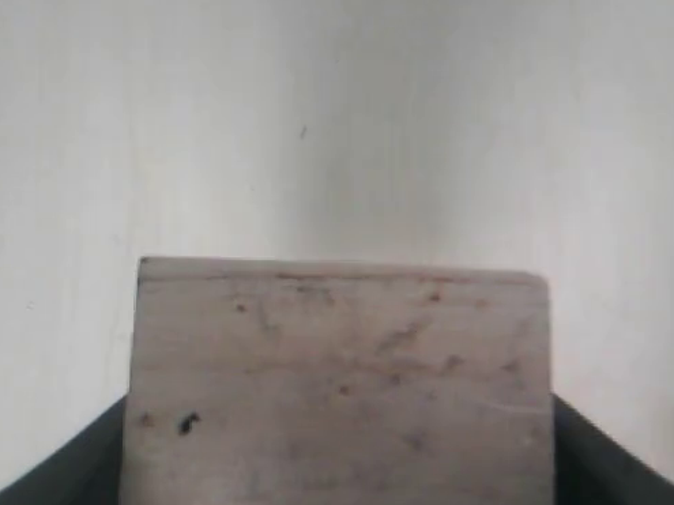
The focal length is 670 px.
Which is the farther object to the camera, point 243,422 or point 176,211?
point 176,211

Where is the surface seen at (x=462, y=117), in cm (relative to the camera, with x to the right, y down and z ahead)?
(3.9, -4.2, 20.7)

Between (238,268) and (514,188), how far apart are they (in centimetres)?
13.0

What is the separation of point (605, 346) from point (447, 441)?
0.12 m

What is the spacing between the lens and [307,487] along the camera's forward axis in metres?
0.09

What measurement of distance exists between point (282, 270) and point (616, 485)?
2.00 inches

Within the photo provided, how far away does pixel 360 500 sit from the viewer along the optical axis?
8.8 cm

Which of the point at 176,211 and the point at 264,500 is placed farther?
the point at 176,211

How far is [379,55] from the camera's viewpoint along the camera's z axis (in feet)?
0.70

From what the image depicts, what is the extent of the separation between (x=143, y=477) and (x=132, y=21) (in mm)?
173

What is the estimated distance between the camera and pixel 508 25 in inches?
8.26

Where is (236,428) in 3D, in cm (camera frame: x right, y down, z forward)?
(-1.4, 2.4, 9.0)

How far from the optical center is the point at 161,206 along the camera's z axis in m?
0.21

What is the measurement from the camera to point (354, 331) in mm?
92

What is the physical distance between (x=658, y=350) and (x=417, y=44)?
0.12 meters

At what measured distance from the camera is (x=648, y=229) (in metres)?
0.20

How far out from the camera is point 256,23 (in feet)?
0.71

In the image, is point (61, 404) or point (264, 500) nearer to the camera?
point (264, 500)

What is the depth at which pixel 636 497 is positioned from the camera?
8.1 centimetres

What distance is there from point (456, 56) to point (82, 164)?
123 millimetres

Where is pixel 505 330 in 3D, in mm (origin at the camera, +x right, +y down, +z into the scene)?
(23, 11, 93)
